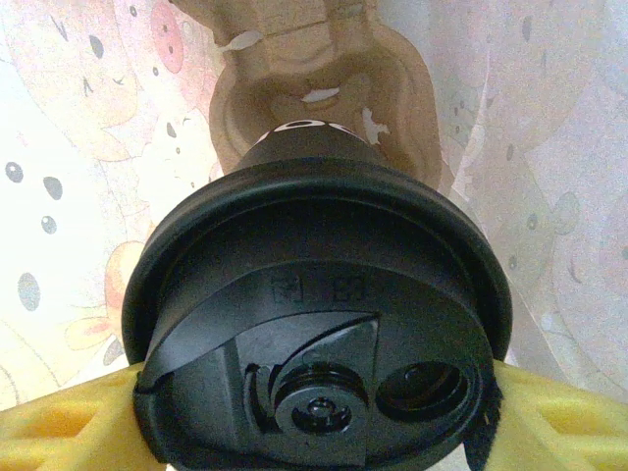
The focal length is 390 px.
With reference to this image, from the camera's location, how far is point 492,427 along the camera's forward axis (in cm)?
7.5

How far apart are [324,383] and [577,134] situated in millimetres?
239

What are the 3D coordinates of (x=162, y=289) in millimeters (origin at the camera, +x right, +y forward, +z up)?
(-34, 89, -12)

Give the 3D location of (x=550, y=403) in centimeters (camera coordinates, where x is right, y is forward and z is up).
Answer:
(4.4, 6.9, -3.0)

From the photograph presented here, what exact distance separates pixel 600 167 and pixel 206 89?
245 millimetres

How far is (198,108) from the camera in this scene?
223 mm

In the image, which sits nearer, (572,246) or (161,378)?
(161,378)

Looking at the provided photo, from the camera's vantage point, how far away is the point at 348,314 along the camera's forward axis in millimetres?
69

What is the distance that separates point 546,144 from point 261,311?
0.23 metres

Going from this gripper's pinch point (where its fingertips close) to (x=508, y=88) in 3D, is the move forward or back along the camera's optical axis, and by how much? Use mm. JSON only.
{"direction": "forward", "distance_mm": 122}

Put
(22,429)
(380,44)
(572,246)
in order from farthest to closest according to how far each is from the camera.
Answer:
(572,246) > (380,44) > (22,429)

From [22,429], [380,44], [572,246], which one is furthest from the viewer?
[572,246]

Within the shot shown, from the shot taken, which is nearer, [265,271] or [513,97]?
[265,271]

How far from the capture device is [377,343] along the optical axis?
7.3 centimetres

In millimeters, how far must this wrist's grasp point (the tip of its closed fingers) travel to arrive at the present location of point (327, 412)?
15

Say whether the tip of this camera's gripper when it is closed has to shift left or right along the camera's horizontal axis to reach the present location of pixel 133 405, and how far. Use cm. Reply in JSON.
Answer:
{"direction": "left", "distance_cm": 3.5}

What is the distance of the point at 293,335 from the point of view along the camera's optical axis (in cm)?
7.2

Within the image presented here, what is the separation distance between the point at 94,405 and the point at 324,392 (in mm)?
42

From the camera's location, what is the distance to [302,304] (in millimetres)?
69

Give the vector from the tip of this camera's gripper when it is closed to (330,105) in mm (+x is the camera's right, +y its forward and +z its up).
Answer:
(10, 128, 110)

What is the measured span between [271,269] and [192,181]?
19.9 cm

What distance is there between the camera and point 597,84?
0.697 feet

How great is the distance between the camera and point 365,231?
0.248ft

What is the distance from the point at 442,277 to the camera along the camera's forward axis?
2.98 inches

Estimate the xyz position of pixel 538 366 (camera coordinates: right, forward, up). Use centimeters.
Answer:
(18.9, 31.5, -10.7)

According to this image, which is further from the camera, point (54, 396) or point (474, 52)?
point (474, 52)
